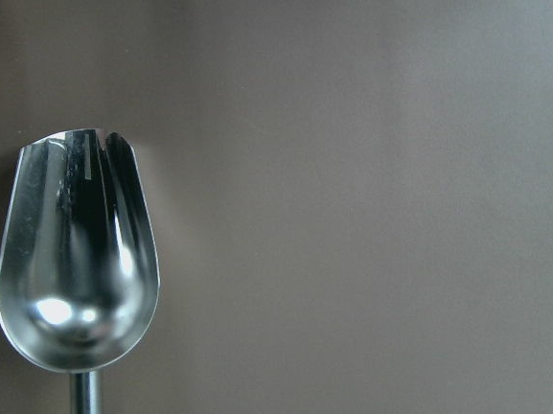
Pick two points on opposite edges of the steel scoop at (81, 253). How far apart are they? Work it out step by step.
Physical size ≈ 14.5 cm
Opposite edges: (65, 371), (99, 129)
Size in pixels = √((99 - 65)² + (371 - 129)²) = 244 px
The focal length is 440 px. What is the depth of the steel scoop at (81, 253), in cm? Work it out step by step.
Distance = focal length × physical size / size in pixels = 440 × 14.5 / 244 = 26.1 cm
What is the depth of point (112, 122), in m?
0.29
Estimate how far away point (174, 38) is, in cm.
28.6
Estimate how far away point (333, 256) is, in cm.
30.5
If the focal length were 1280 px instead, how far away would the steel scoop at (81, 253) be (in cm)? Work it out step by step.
Distance = focal length × physical size / size in pixels = 1280 × 14.5 / 244 = 76.1 cm
